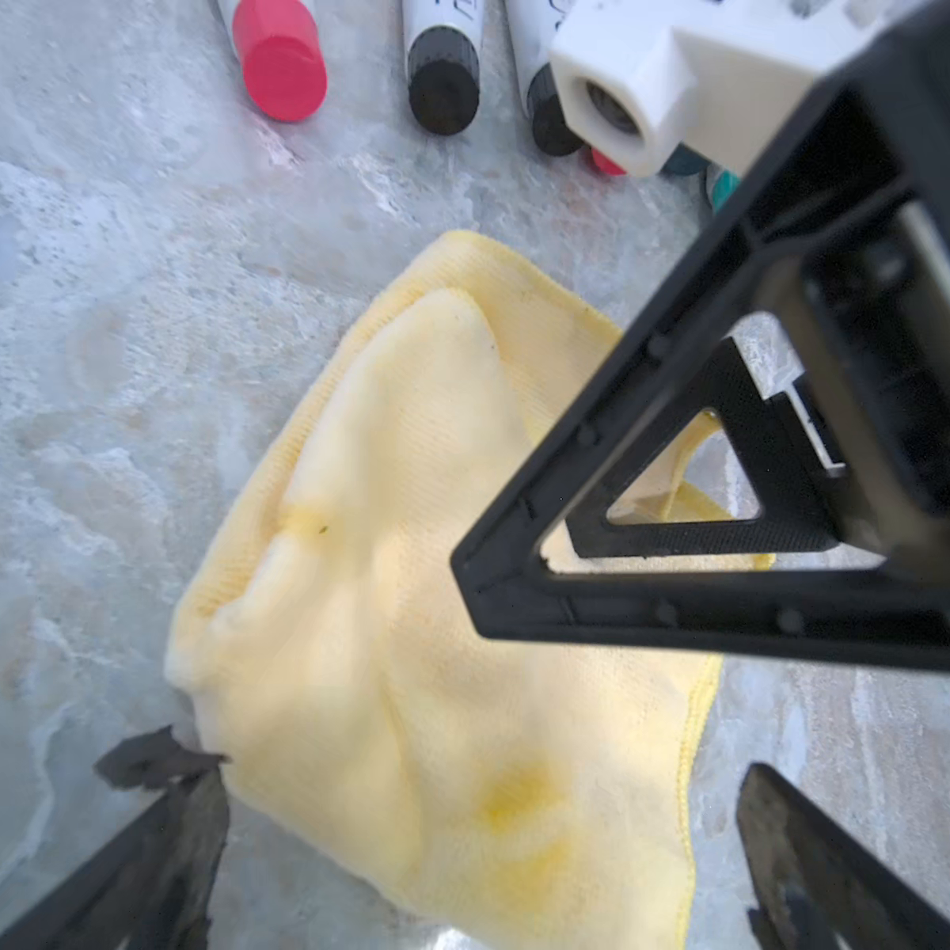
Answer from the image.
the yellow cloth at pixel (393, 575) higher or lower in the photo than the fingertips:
higher
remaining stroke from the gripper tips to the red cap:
14.3 cm
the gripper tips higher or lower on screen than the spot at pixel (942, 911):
higher
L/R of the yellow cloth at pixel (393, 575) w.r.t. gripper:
left
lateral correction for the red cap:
6.5 cm to the left
